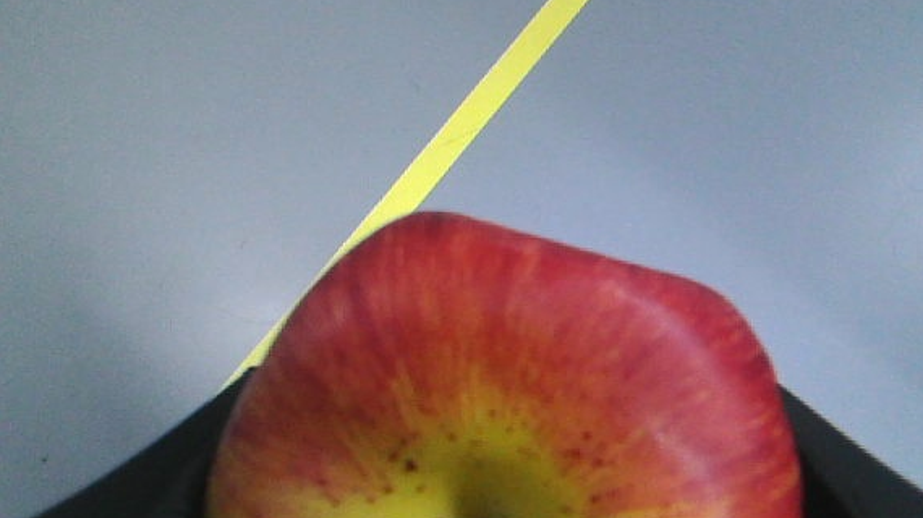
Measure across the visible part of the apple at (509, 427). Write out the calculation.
Actual size ≈ 6.0 cm
Edges: (229, 427), (787, 427)
Size in the image = 787 − 229 = 558 px
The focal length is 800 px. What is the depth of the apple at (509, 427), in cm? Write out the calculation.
Distance from the camera = focal length × actual size / size in the image = 800 × 6.0 / 558 = 8.6 cm
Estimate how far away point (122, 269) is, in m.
0.967
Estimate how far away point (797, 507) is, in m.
0.085
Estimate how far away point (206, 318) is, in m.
0.934
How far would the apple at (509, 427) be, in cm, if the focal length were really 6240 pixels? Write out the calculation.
Distance from the camera = focal length × actual size / size in the image = 6240 × 6.0 / 558 = 67.1 cm
